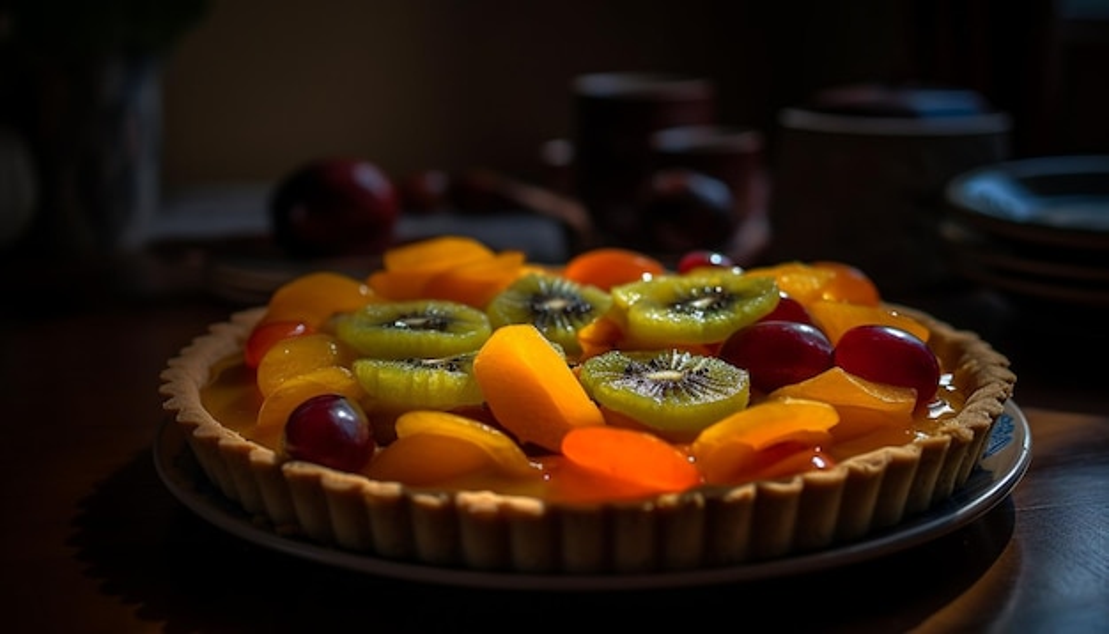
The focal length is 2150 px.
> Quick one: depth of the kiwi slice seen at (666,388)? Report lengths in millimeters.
605 mm
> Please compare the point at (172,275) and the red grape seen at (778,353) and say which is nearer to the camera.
the red grape seen at (778,353)
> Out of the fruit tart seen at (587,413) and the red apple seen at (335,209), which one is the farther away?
the red apple
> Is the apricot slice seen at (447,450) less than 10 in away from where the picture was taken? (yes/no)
no
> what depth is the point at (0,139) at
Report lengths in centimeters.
98.1 cm
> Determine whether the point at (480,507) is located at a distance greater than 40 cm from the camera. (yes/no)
yes
